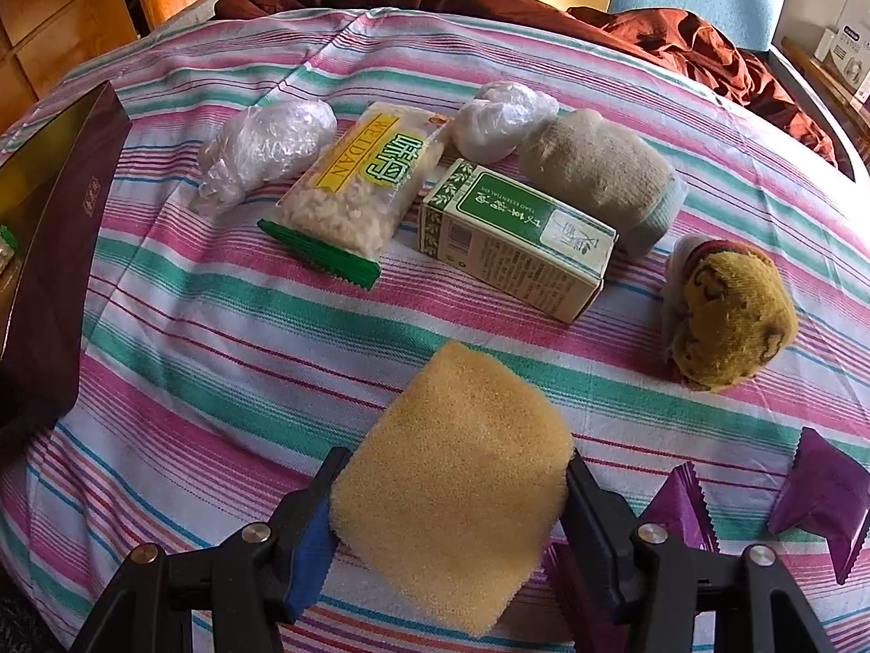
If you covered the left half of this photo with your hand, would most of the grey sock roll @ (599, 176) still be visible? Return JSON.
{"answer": "yes"}
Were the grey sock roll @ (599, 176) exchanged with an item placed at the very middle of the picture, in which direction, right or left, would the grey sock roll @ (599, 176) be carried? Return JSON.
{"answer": "left"}
